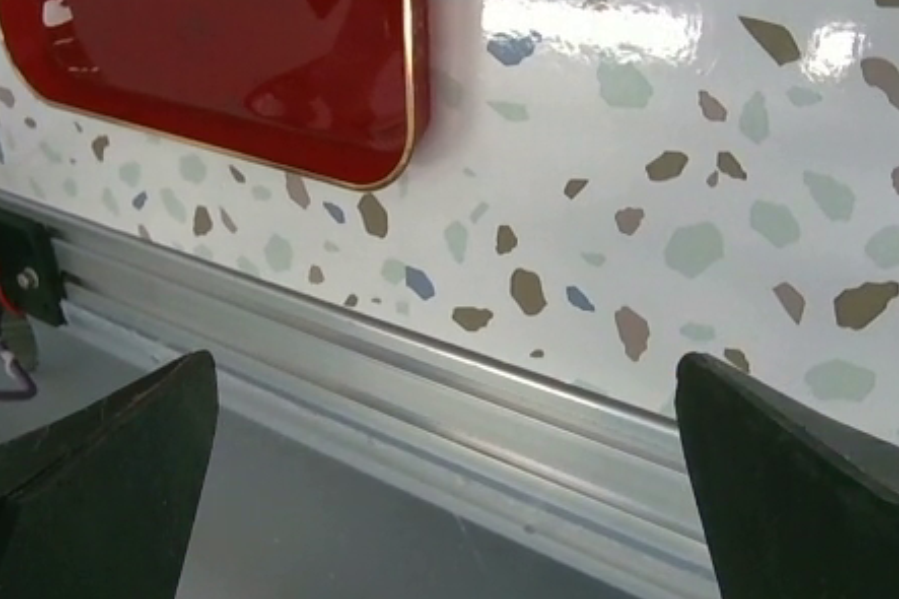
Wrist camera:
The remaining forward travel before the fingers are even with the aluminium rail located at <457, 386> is 9 cm.
